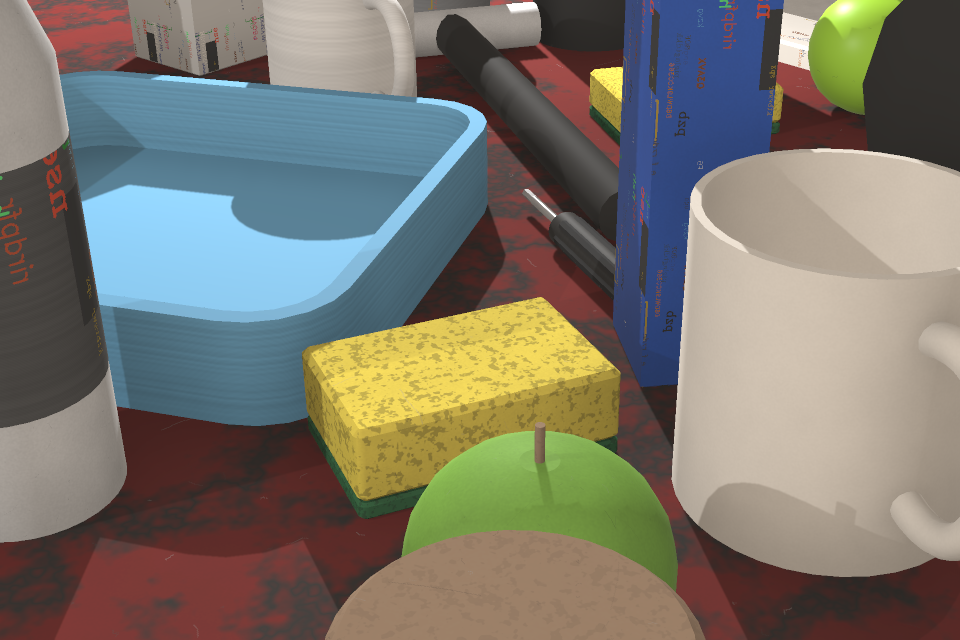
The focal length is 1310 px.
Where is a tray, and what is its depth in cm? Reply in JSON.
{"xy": [260, 228], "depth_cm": 58.0}
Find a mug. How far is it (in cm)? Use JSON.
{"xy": [342, 45], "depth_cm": 65.2}
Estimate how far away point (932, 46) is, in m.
0.399
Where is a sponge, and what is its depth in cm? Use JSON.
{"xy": [450, 395], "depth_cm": 40.0}
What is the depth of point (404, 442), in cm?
39.0
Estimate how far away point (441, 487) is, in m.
0.317
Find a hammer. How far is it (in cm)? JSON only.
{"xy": [522, 98], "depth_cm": 66.5}
